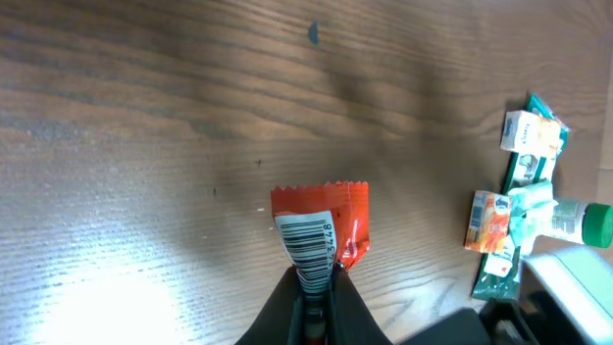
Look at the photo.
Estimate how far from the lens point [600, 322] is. ~4 in
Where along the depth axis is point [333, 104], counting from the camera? ~11 in
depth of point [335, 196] ~3 in
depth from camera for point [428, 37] ~13 in
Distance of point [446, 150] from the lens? ~14 in
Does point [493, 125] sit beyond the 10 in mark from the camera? yes
